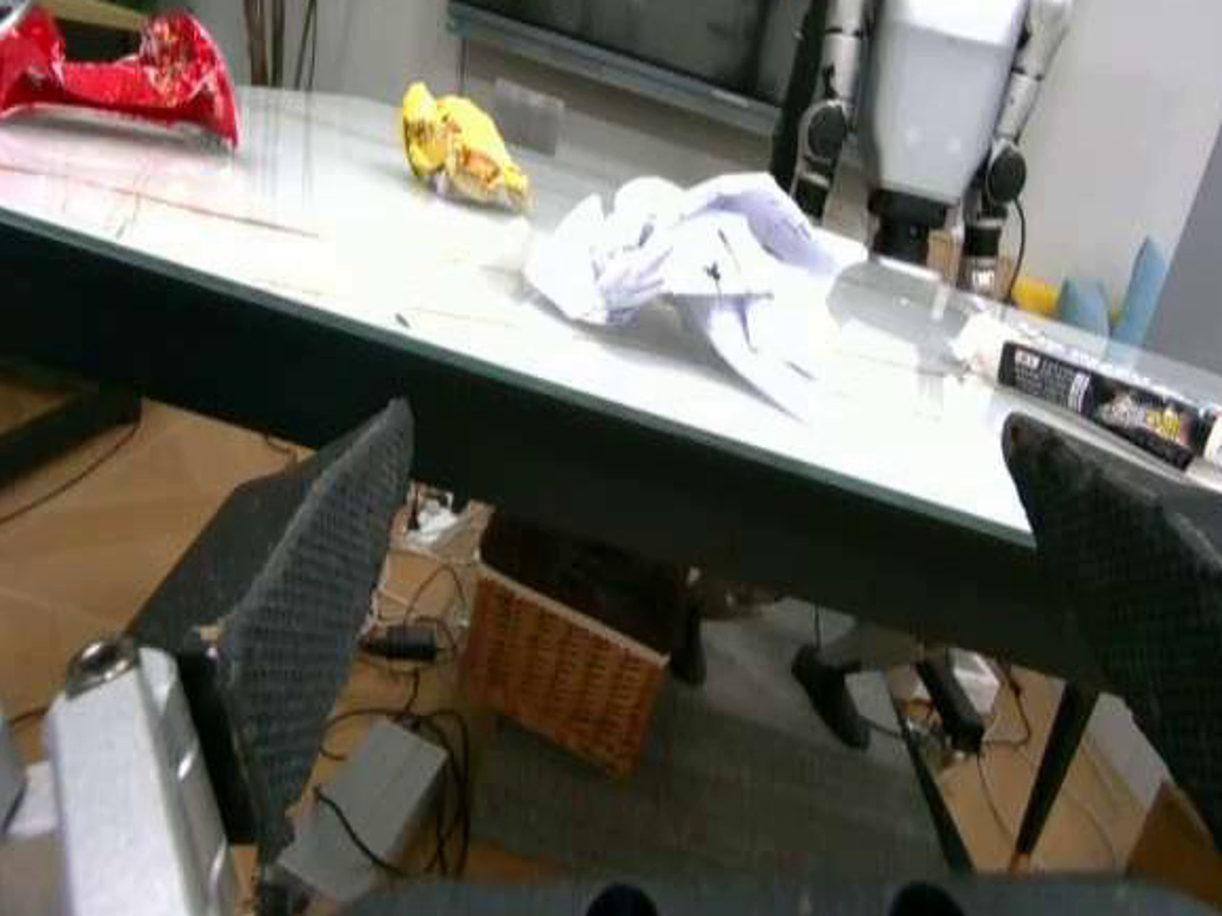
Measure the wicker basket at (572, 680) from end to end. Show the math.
True span ≈ 29.4 cm
Endpoints: (470, 629), (648, 718)
Span in pixels = √((648 - 470)² + (718 - 629)²) = 199 px
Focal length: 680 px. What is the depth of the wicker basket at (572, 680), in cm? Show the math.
Distance = focal length · true span / span in pixels = 680 · 29.4 / 199 = 100.5 cm
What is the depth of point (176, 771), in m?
0.06
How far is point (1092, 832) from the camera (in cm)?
147.1
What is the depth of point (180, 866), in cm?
5.4
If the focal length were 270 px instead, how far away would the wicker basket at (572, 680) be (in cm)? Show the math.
Distance = focal length · true span / span in pixels = 270 · 29.4 / 199 = 39.9 cm
